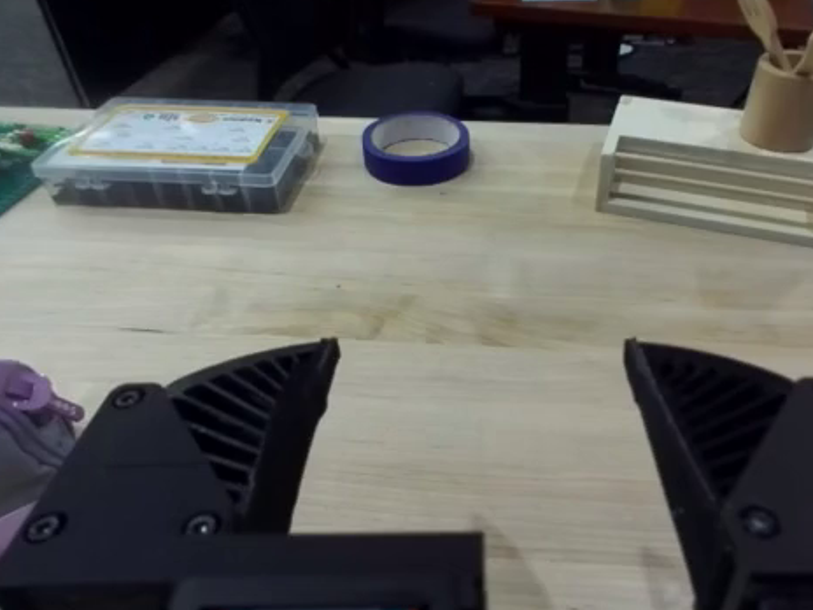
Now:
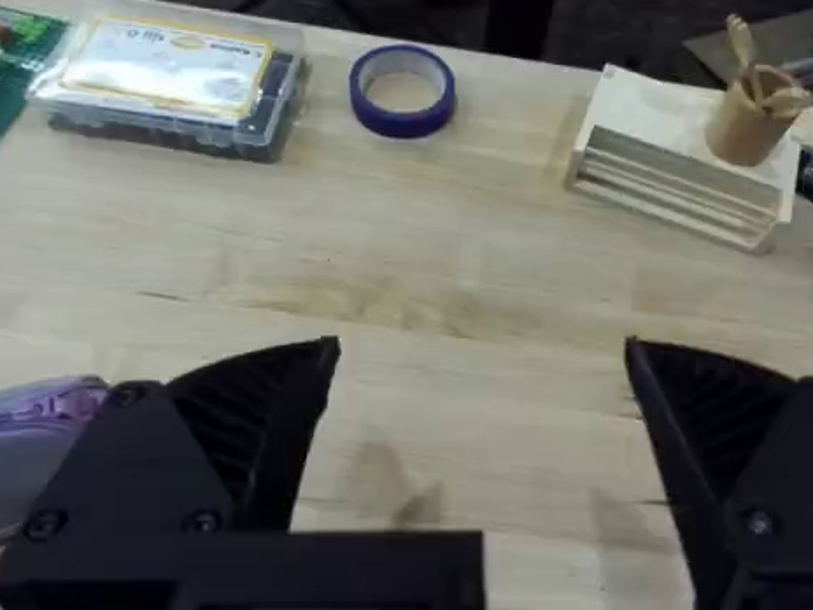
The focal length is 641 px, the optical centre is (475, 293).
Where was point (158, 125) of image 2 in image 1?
[162, 178]
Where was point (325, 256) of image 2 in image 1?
[335, 284]
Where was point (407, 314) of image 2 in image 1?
[432, 329]
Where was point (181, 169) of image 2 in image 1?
[184, 224]
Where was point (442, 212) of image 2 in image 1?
[465, 239]
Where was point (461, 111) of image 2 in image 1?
[479, 162]
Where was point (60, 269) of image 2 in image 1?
[36, 314]
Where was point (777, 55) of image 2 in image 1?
hidden
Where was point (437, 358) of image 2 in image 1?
[471, 369]
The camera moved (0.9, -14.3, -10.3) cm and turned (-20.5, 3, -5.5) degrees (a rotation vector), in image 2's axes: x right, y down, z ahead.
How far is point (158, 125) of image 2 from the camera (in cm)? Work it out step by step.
Same point in image 1: (162, 178)
Lens distortion: small
With the camera's turn undone = (162, 178) rotated by (20.5, -3, 5.5) degrees = (93, -135)
Shift in y = -135 - 125 = -260 px
Pixels from centre = -135 - 293 = -428 px
Depth = (focal length * move down - pixels from centre * move ahead) / shift = (641 * (-14.3) - (-428) * (-10.3)) / (-260) = (-9166.3 - 4408.4) / (-260) = -13574.7 / (-260) = 52.2 cm
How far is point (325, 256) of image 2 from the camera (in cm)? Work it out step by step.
Same point in image 1: (335, 284)
Lens distortion: small
With the camera's turn undone = (335, 284) rotated by (20.5, -3, 5.5) degrees = (300, 25)
Shift in y = 25 - 256 = -231 px
Pixels from centre = 25 - 293 = -268 px
Depth = (focal length * move down - pixels from centre * move ahead) / shift = (641 * (-14.3) - (-268) * (-10.3)) / (-231) = (-9166.3 - 2760.4) / (-231) = -11926.7 / (-231) = 51.6 cm
